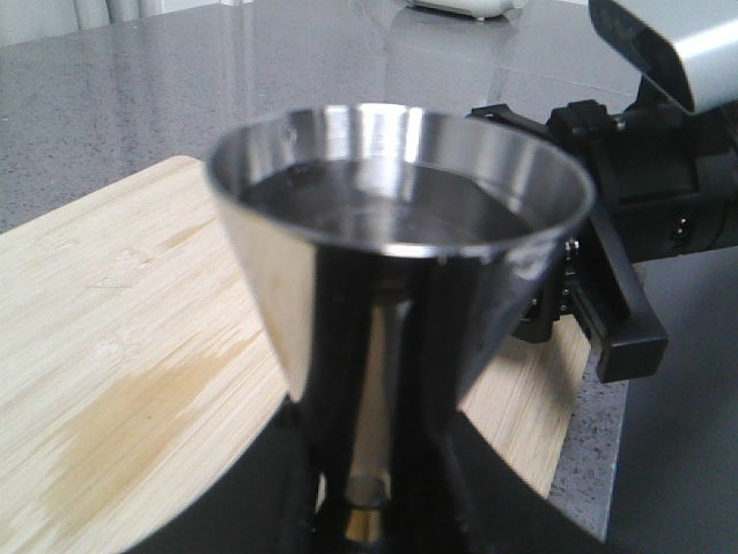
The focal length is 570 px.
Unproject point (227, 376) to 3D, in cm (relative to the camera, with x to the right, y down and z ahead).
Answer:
(-5.5, 3.9, 22.5)

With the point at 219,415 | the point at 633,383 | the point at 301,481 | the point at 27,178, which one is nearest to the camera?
the point at 301,481

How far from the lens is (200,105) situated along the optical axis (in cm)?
49.8

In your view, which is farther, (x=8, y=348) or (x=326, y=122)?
(x=8, y=348)

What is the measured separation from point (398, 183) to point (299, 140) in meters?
0.02

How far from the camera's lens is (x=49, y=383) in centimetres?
21.4

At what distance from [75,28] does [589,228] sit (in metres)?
0.66

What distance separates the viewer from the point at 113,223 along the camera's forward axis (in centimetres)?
30.2

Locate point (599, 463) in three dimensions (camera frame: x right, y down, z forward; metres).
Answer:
(0.089, 0.072, 0.226)

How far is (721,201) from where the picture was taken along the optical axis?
21.2 cm

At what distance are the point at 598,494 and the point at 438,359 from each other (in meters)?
0.18

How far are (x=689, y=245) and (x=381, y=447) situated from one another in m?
0.19

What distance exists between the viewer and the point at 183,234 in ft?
0.99

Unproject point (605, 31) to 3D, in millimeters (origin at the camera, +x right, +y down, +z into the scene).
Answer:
(86, -90, 206)

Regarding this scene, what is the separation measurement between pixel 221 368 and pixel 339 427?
0.533 ft

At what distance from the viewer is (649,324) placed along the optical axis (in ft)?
0.58

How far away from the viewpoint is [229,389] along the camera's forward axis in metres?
0.22

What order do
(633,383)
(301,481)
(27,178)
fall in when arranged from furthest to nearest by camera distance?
(27,178) > (633,383) > (301,481)

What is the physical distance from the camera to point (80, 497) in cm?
18.0

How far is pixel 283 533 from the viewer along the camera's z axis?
6.2cm

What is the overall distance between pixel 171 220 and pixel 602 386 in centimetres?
23.2

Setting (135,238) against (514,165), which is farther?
(135,238)

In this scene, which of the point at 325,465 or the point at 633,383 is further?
the point at 633,383
